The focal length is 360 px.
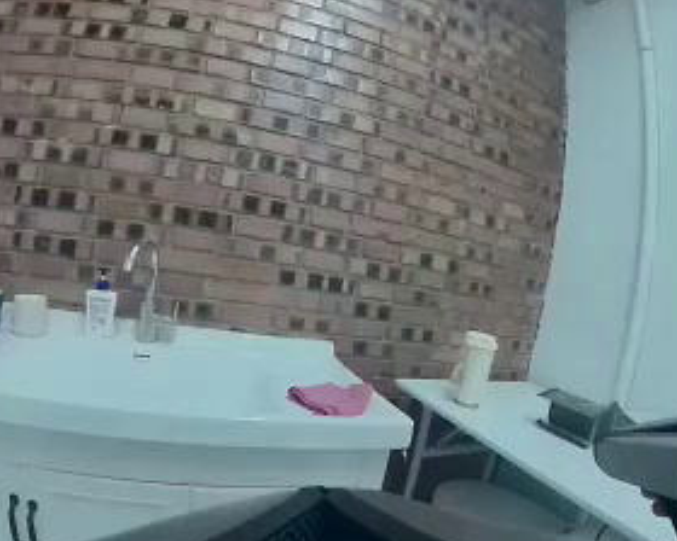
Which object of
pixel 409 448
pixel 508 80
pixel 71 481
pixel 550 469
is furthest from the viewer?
pixel 508 80

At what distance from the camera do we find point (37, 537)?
0.413 meters

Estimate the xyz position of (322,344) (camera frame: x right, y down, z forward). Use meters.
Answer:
(-0.045, 0.214, 1.041)

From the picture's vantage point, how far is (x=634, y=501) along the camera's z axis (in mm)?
455

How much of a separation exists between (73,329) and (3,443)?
1.393ft

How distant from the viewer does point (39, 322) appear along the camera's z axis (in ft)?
2.374

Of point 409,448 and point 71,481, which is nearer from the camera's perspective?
point 71,481

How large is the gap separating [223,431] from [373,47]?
1.140 meters

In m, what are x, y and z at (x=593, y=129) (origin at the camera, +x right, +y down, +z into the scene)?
(0.998, -0.579, 1.260)

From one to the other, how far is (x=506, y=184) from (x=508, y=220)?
13.2cm

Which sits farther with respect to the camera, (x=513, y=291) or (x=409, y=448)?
(x=513, y=291)

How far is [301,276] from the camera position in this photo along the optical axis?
1.033 metres

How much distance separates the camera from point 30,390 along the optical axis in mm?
416

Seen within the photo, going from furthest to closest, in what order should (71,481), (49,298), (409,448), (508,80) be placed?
(508,80)
(409,448)
(49,298)
(71,481)

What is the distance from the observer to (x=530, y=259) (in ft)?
4.374

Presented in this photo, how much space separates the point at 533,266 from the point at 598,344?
0.379 m

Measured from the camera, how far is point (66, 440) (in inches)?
17.10

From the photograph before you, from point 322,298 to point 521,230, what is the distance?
807 millimetres

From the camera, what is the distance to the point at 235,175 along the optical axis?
0.958 m

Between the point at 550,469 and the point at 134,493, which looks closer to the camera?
the point at 134,493

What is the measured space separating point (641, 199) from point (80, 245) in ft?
5.620

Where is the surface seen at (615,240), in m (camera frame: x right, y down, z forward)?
(0.971, -0.128, 1.126)

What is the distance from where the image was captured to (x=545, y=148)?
1.336m
